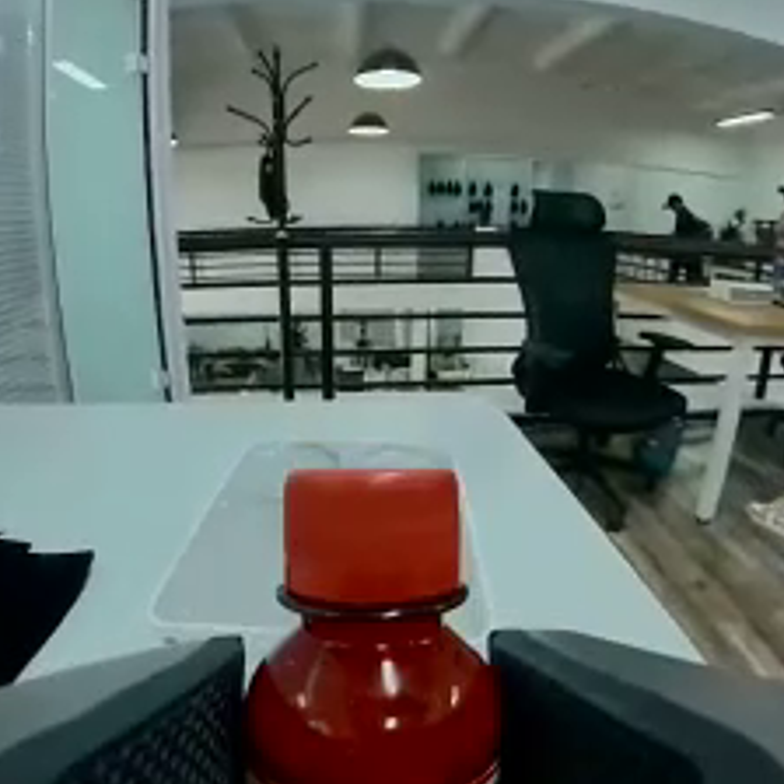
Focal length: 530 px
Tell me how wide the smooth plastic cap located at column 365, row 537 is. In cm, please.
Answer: 2.7 centimeters
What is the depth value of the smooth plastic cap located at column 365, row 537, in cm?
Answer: 7.7 centimeters
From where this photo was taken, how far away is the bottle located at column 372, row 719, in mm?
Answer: 71 millimeters
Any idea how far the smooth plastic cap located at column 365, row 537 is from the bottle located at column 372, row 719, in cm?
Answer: 2.8 centimeters
